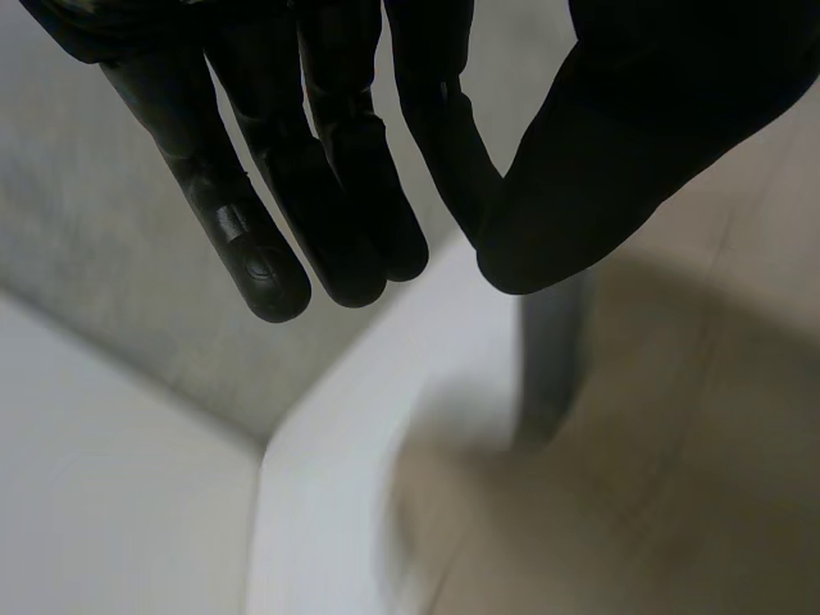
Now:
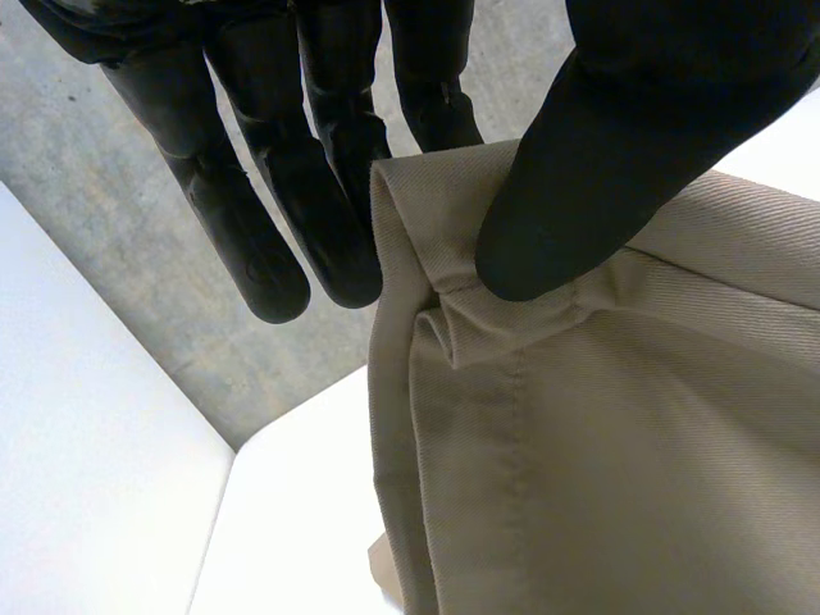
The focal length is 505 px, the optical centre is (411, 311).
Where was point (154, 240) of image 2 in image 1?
[98, 246]
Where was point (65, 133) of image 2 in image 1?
out of view
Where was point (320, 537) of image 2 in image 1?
[363, 528]
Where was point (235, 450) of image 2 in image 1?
[263, 447]
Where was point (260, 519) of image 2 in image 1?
[299, 520]
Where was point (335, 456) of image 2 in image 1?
[362, 429]
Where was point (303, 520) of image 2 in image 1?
[341, 512]
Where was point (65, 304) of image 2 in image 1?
[20, 343]
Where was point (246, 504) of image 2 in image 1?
[282, 505]
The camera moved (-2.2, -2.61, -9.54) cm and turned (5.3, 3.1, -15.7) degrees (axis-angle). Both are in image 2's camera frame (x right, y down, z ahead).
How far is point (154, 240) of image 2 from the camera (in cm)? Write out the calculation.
Match in image 1: (98, 246)
Lens distortion: small
With the camera's turn undone = (98, 246) rotated by (-5.3, -3.1, 15.7) degrees = (88, 204)
Disparity in x = 88 - 154 = -66 px
Pixels from centre = 88 - 411 = -323 px
Depth = (focal length × move right - pixels from centre × move ahead) / disparity = (505 × (-2.2) - (-323) × (-9.54)) / (-66) = (-1111 - 3081.42) / (-66) = -4192.42 / (-66) = 63.5 cm
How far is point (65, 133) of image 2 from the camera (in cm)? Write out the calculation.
Match in image 1: out of view, so can't triangulate
Depth ≈ 58.6 cm
